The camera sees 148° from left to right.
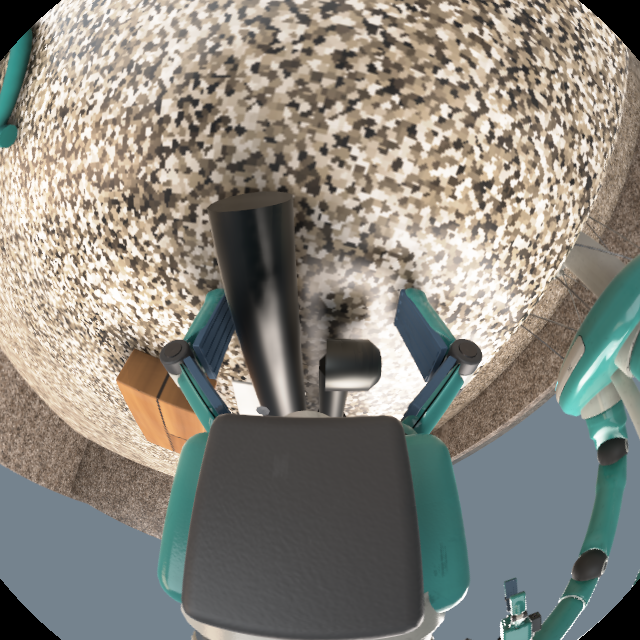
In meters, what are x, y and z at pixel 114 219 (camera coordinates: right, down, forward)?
(-0.116, -0.057, 0.098)

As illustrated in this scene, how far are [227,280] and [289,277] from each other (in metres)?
0.024

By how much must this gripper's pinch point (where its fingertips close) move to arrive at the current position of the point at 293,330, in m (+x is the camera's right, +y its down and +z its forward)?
(-0.011, 0.014, -0.025)

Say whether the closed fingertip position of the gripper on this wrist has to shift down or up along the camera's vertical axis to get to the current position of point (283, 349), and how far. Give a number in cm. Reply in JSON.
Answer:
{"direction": "down", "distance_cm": 2.3}

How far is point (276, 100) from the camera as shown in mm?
69

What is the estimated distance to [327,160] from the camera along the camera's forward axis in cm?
8.6

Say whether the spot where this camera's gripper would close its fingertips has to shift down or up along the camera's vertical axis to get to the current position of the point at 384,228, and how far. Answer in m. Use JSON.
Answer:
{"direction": "up", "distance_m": 0.032}

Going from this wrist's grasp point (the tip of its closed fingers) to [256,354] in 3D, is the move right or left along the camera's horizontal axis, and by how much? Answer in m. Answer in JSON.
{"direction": "left", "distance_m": 0.029}

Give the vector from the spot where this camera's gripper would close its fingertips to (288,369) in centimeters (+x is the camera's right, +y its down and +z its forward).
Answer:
(-1.5, 3.4, -1.4)

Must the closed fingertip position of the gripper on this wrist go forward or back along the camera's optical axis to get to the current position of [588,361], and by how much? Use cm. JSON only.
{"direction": "forward", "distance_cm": 14.1}

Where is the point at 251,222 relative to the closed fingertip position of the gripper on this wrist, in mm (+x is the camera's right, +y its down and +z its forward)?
(-21, -21, -64)

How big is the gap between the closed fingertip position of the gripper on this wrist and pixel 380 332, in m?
0.042

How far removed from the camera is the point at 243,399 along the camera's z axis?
0.200 m

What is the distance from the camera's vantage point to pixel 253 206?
0.236ft

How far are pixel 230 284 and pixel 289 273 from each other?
0.075 ft

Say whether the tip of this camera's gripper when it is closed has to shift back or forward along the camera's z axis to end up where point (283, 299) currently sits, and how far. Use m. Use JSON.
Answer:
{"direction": "back", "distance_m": 0.040}

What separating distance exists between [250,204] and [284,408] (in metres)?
0.115

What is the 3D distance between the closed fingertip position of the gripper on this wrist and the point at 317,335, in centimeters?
2.4

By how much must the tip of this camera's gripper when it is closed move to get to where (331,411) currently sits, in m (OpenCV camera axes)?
(0.008, 0.067, 0.013)

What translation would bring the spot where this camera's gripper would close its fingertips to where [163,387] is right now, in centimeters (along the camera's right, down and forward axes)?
(-12.0, 6.1, 2.4)
